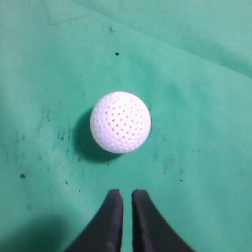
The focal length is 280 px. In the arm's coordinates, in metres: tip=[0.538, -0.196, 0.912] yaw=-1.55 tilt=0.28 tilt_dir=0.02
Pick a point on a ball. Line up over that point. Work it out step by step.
Ball: at (120, 122)
Going straight down, the gripper lands at: (123, 153)
Offset right in the picture ~ -0.002 m
Offset up in the picture ~ 0.020 m
Picture right, in the arm's axes = (cos(yaw), sin(yaw)) = (cos(-1.55), sin(-1.55)) = (0.021, -1.000)
Picture up, in the arm's axes = (-sin(yaw), cos(yaw)) = (1.000, 0.021)
Move = offset right * picture right + offset up * picture up = -0.002 * (0.021, -1.000) + 0.020 * (1.000, 0.021) = (0.020, 0.002) m
New position = tip + move = (0.538, -0.196) + (0.020, 0.002) = (0.558, -0.194) m
Length of the move = sqrt(0.020**2 + 0.002**2) = 0.02010 m
Lined up already (within 0.02 m)? 0.02010 >= 0.02, so no
